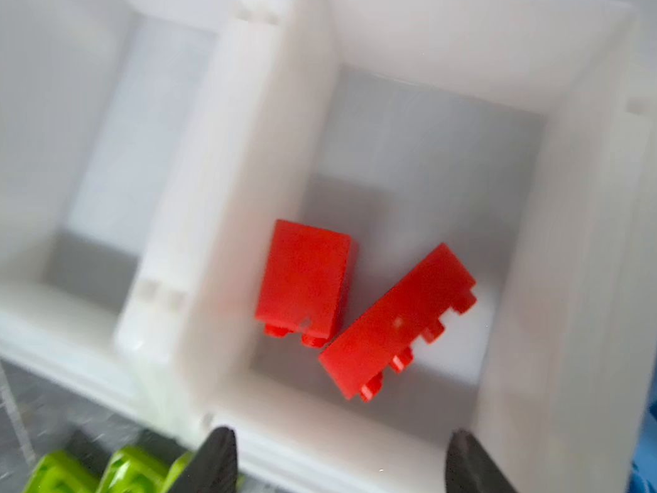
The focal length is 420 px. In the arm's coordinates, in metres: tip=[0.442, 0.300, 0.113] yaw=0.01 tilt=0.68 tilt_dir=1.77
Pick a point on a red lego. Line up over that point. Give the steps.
Red lego: at (370, 346)
Where the gripper would land: (367, 388)
Gap right in the image ≈ 0.001 m
Gap up in the image ≈ 0.014 m
Image right, in the arm's axes = (cos(yaw), sin(yaw)) = (cos(0.01), sin(0.01)) = (1.000, 0.010)
Image up, in the arm's axes = (-sin(yaw), cos(yaw)) = (-0.010, 1.000)
Move = gap right × image right + gap up × image up = 0.001 × (1.000, 0.010) + 0.014 × (-0.010, 1.000) = (0.001, 0.014) m
Target = tip + move = (0.442, 0.300) + (0.001, 0.014) = (0.443, 0.314) m
Distance to move = √(0.001² + 0.014²) = 0.014 m
Lined up before the move (within 0.02 m)? 0.014 < 0.02, so yes
